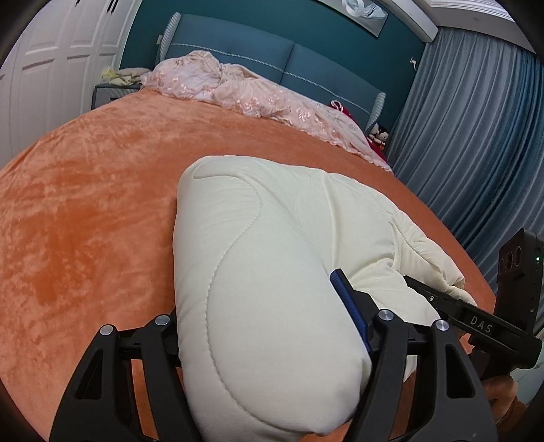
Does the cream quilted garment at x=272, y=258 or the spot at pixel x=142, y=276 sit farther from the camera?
spot at pixel x=142, y=276
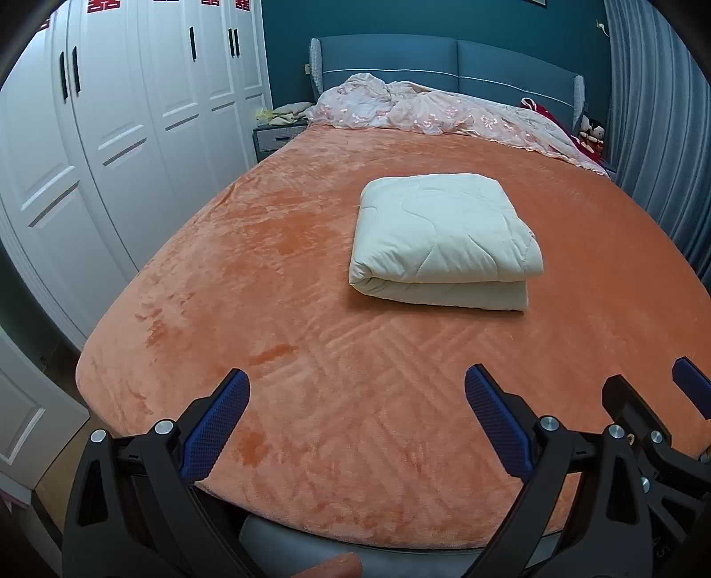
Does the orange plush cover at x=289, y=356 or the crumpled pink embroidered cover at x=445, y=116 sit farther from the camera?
crumpled pink embroidered cover
